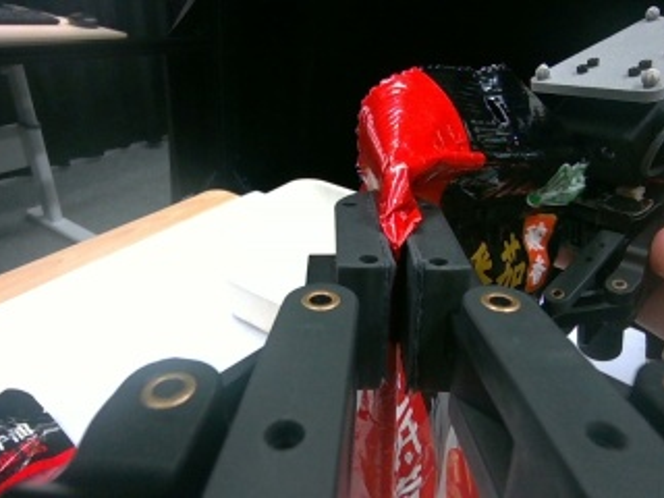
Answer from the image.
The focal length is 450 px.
Question: How far is the spot at column 621, row 254 from me, looking through this camera? In m, please.
Answer: 0.175

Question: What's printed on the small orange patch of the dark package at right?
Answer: white Asian-script characters

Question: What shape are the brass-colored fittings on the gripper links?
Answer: They're round rings.

Question: Need depth of the bag at pixel column 413, row 133 from the camera. In m, please.
Answer: 0.109

Question: Checking: how far is the spot at column 303, row 142 from my camera right now? In m, please.
Answer: 1.344

Question: I need to know if the spot at column 625, row 63 is closer than 0.4 m to the camera.
Answer: Yes

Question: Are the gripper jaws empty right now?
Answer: No, they're pinching a shiny red wrapper.

